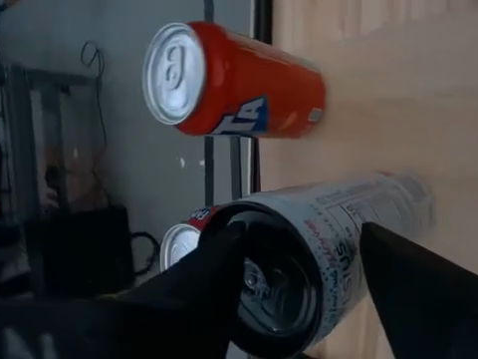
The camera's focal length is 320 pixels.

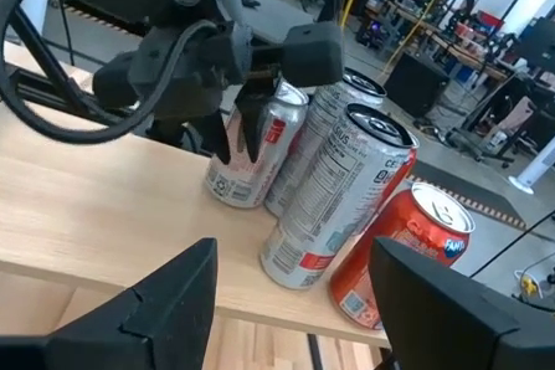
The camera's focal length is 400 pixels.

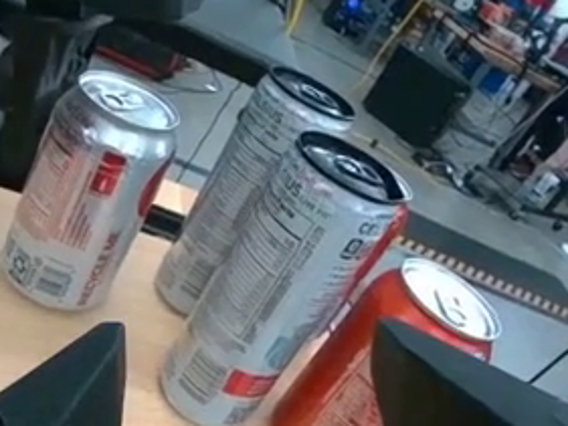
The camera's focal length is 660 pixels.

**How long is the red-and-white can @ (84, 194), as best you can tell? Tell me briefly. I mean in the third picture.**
close to 13.5cm

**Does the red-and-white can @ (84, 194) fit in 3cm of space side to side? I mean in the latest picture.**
no

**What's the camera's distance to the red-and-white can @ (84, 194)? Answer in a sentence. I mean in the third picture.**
I'd estimate 33.0cm.

